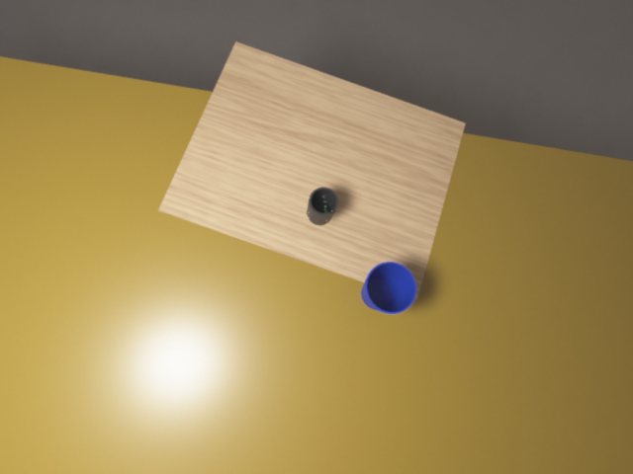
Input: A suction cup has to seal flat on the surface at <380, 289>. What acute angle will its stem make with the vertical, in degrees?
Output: 0
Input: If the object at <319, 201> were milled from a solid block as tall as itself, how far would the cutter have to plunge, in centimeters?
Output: 6.2
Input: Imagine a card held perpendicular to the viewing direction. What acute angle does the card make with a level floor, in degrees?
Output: 14
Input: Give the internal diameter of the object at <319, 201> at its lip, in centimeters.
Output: 4.4
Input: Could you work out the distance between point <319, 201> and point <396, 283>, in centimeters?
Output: 20.6
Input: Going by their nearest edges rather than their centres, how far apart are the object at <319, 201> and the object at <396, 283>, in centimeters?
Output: 11.8
